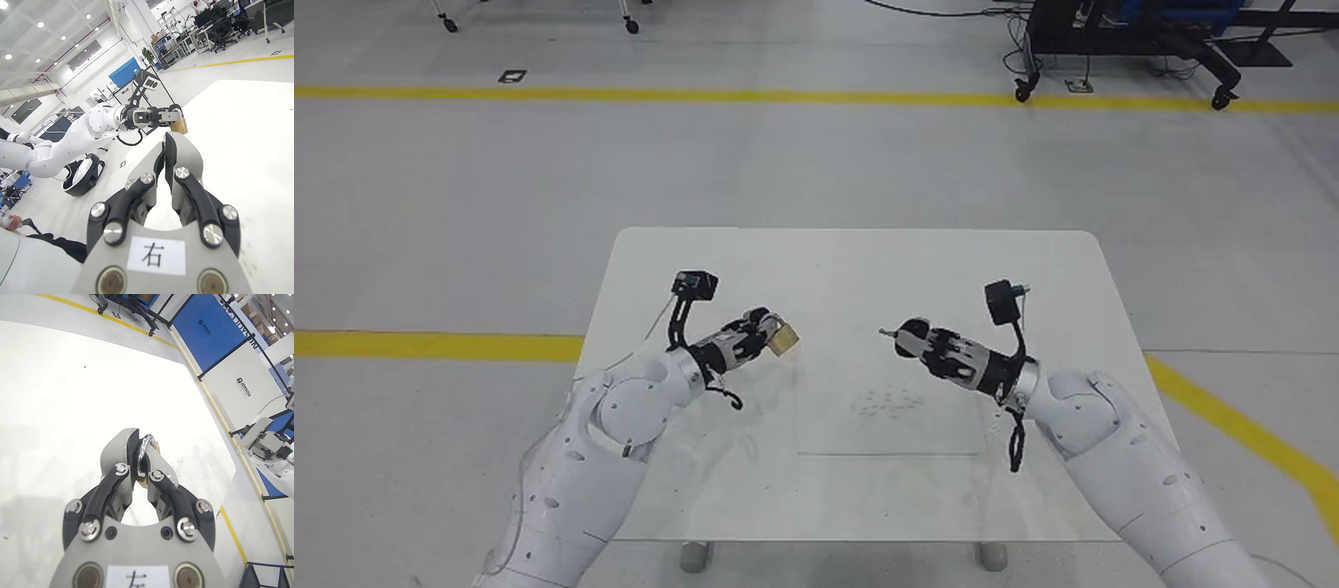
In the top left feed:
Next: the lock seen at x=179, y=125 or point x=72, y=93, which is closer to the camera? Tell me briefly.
The lock seen at x=179, y=125, I think.
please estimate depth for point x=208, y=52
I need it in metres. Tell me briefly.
It's 3.997 m away.
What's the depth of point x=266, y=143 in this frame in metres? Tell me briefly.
Estimated at 0.259 m.
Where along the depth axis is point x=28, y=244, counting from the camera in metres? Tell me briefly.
Estimated at 0.361 m.
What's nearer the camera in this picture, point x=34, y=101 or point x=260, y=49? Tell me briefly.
It's point x=260, y=49.
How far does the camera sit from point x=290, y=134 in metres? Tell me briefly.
Maybe 0.236 m.
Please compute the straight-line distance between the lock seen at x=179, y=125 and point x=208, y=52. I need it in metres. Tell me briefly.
It comes to 5.130 m.
